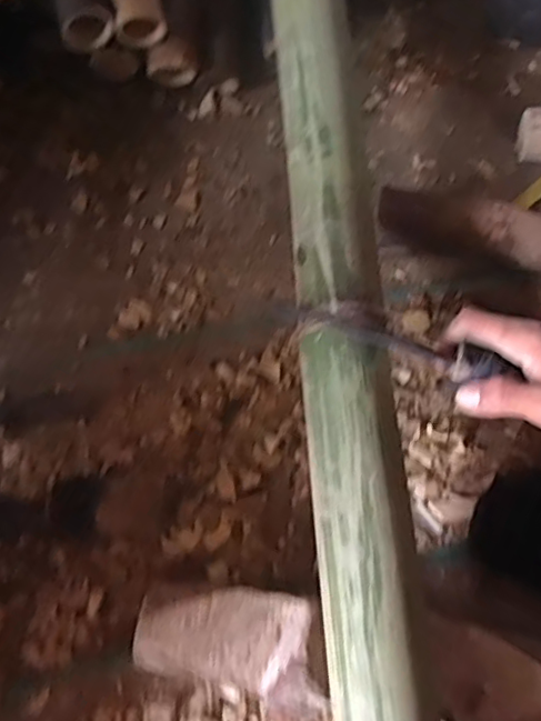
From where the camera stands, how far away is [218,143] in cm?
76.9

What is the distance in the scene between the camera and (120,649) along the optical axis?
587 mm

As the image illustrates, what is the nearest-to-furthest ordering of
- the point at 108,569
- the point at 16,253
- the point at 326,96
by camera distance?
the point at 326,96, the point at 108,569, the point at 16,253

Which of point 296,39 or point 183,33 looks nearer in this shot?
point 296,39

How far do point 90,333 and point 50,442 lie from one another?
0.395 ft

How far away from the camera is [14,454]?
65.5cm

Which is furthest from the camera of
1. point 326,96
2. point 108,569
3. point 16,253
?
point 16,253

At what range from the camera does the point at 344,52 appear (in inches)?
23.01

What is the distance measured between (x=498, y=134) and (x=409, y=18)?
0.650 feet

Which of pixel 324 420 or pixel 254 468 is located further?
pixel 254 468

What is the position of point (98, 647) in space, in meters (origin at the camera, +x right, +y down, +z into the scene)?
(-0.144, 0.240, 0.585)

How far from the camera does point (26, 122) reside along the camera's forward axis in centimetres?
79.4

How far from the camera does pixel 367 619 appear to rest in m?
0.443

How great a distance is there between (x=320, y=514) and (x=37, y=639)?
0.281 meters

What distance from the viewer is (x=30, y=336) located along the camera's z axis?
0.709 meters

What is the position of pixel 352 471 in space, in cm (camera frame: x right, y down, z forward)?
(5.8, 7.8, 47.0)

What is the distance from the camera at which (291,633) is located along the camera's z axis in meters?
0.528

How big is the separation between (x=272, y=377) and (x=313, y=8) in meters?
0.344

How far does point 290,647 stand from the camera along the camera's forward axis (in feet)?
1.711

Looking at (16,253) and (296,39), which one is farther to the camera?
(16,253)

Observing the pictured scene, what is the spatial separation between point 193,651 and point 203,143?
53.6 centimetres

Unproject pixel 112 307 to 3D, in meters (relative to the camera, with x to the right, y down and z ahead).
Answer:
(-0.166, -0.057, 0.711)

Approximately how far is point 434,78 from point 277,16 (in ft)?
0.799
